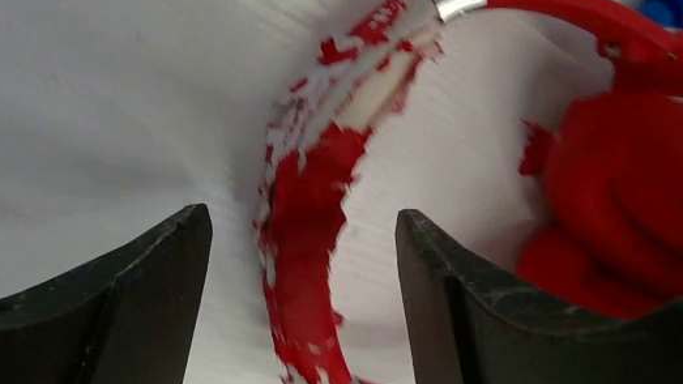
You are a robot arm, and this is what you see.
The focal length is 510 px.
**Question:** Sweeping the gripper from the image's left edge toward its right edge, which object does it meet first, the worn headband located at (310, 216) or the earcups located at (636, 203)?
**Answer:** the worn headband

**Question:** If this photo were flipped left-to-right, would the worn headband located at (310, 216) appear to the left or right of the earcups located at (636, 203)?
**Answer:** right

